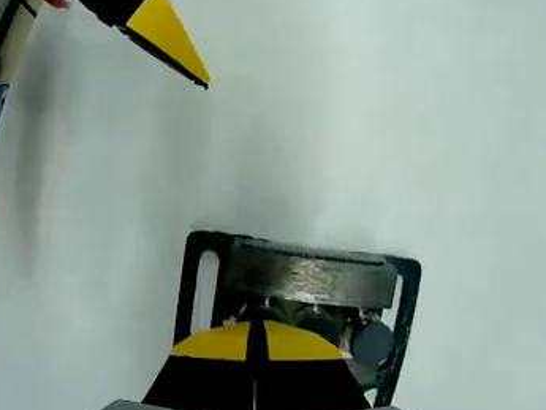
point (317, 148) range from camera = 195mm.
point (133, 124) observed depth = 197mm.
straight-line distance point (317, 148) to point (413, 111) = 69mm.
camera range to point (204, 13) = 202mm.
3D dist point (193, 330) to point (189, 201) = 77mm.
depth of point (413, 111) = 196mm.
